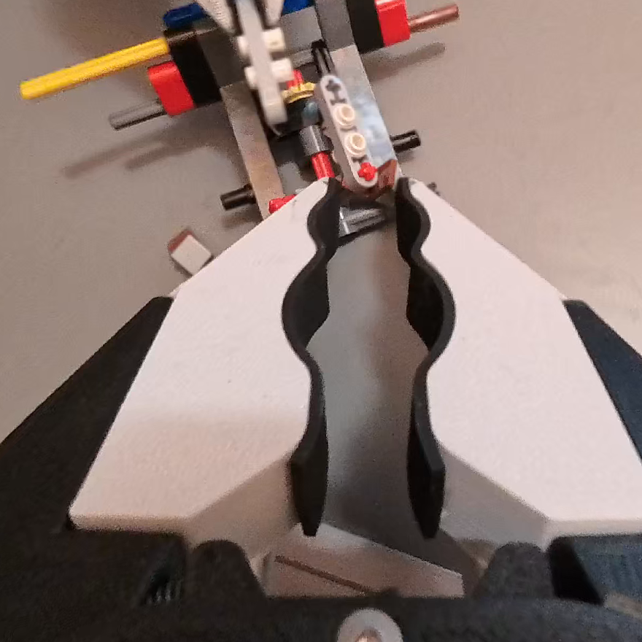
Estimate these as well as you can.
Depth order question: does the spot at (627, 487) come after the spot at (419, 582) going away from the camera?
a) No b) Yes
a
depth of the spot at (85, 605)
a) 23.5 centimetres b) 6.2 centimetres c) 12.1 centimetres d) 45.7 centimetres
b
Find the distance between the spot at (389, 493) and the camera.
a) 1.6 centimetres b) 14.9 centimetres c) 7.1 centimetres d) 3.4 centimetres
b
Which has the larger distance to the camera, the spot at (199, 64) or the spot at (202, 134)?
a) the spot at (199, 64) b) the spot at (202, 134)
b
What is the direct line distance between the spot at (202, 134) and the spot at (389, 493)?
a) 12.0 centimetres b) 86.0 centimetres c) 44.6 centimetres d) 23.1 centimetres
a
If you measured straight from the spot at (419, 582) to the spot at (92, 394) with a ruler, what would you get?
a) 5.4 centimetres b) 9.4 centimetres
b
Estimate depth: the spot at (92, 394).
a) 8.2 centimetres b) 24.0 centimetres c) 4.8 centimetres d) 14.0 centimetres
a
